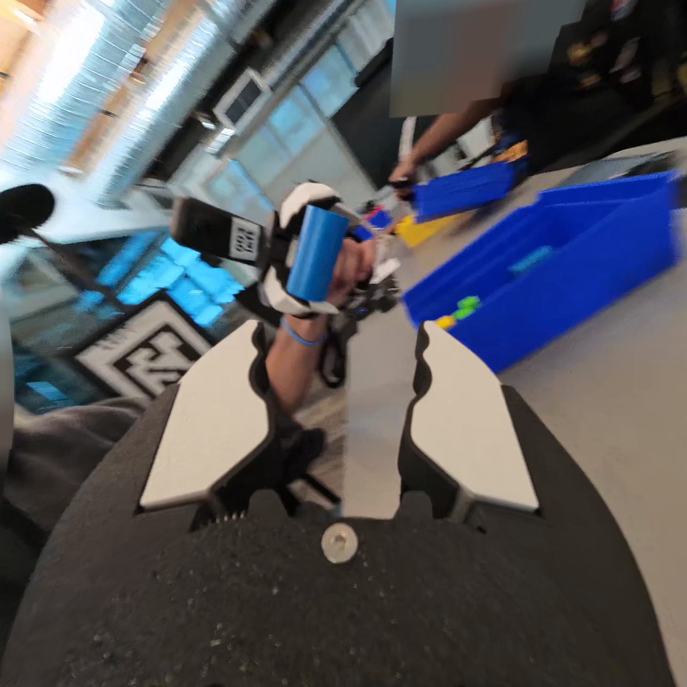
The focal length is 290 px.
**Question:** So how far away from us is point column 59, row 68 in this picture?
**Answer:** 1976 mm

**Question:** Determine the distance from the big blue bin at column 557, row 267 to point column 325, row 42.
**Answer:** 5248 mm

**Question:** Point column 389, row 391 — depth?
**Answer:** 515 mm

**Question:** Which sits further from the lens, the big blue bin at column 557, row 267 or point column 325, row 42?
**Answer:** point column 325, row 42

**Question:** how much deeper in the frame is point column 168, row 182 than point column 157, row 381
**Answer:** 3805 mm

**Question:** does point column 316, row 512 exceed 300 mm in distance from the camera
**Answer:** yes

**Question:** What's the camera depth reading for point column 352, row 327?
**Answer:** 1559 mm

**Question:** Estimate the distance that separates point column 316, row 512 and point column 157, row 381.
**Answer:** 467 mm

